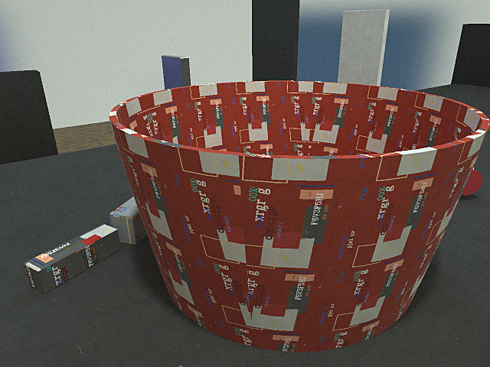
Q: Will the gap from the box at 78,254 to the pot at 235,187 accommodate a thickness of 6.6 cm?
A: Nope.
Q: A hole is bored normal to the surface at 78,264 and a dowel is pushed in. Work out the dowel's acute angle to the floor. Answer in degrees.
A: Approx. 0°.
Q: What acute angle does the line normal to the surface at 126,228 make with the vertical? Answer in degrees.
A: Approx. 90°.
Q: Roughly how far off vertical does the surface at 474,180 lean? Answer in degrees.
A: Approx. 0°.
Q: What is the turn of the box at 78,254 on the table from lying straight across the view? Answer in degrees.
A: Approx. 57°.
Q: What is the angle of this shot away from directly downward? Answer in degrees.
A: Approx. 67°.
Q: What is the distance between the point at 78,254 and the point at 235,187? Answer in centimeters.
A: Approx. 18.7 cm.
